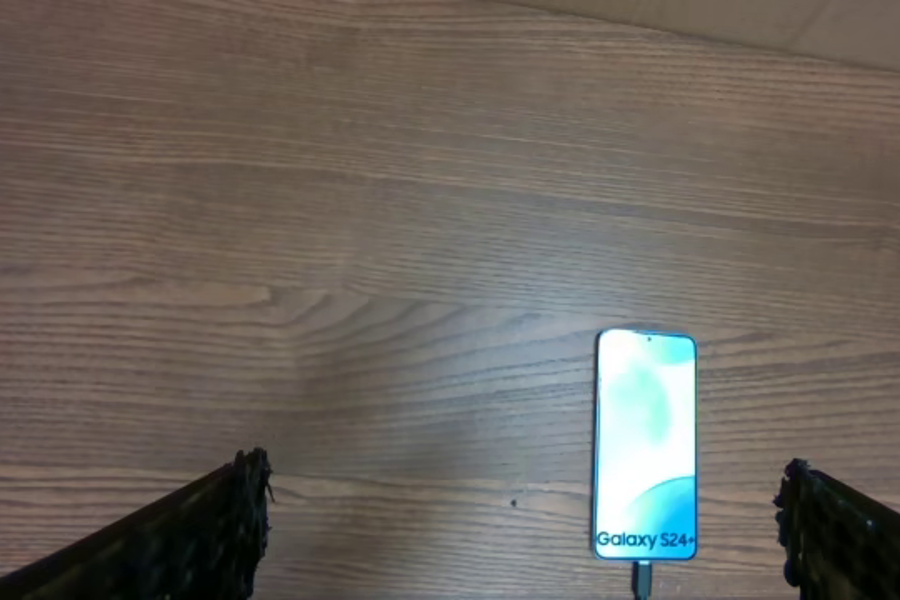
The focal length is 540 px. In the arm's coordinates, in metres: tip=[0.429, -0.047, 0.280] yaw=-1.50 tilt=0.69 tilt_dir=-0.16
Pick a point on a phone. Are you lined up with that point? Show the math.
Phone: at (645, 519)
Going straight down, the gripper lands at: (449, 437)
Error right in the picture ≈ 0.135 m
Error up in the picture ≈ -0.055 m
Picture right, in the arm's axes = (cos(yaw), sin(yaw)) = (cos(-1.50), sin(-1.50)) = (0.071, -0.997)
Picture up, in the arm's axes = (-sin(yaw), cos(yaw)) = (0.997, 0.071)
Move = error right × picture right + error up × picture up = 0.135 × (0.071, -0.997) + (-0.055) × (0.997, 0.071) = (-0.045, -0.139) m
Target = tip + move = (0.429, -0.047) + (-0.045, -0.139) = (0.384, -0.186) m
Distance to move = √((-0.045)² + (-0.139)²) = 0.146 m
Lined up (within 0.02 m)? 0.146 ≥ 0.02, so no
